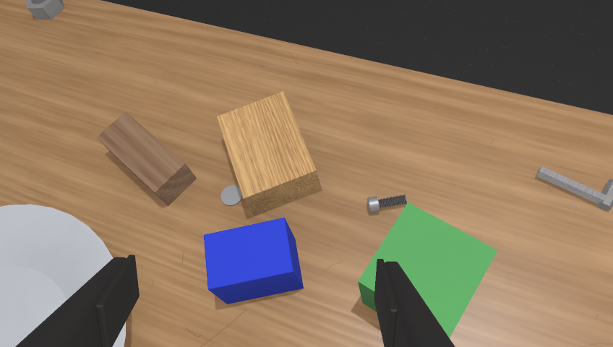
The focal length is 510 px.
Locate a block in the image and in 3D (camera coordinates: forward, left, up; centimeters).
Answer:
(432, 264), at (31.5, -7.8, -5.6)

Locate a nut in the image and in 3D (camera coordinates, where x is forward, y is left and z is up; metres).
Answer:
(45, 8), at (0.540, 0.275, 0.174)

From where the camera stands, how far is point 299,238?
1.315 ft

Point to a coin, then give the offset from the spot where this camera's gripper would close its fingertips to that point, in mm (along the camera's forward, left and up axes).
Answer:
[231, 195], offset (311, 51, 5)

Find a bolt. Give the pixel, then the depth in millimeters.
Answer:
[384,202], 394 millimeters

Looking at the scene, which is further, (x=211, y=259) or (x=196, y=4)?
(x=196, y=4)

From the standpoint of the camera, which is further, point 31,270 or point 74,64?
point 74,64

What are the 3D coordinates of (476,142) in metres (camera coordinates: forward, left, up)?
(0.416, -0.138, 0.025)

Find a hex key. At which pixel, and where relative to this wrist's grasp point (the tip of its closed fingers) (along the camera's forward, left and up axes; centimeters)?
(580, 189), offset (26.4, -21.3, 1.2)

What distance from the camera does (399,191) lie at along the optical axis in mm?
406

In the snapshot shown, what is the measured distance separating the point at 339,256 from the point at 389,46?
45.75 inches

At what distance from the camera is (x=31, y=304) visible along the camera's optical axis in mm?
405

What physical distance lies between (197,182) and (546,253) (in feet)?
0.91

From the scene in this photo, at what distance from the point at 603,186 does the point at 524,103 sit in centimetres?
8.9

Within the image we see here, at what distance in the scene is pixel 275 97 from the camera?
41.9 cm

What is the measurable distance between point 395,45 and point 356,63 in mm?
1036

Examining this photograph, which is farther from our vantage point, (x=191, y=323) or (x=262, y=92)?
(x=262, y=92)

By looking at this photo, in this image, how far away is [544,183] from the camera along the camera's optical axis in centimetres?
39.2

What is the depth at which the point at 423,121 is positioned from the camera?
0.43 m

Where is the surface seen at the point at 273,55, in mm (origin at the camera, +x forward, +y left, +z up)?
(487, 31, 112)

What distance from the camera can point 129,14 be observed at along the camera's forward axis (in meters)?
0.54

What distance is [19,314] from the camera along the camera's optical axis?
402mm
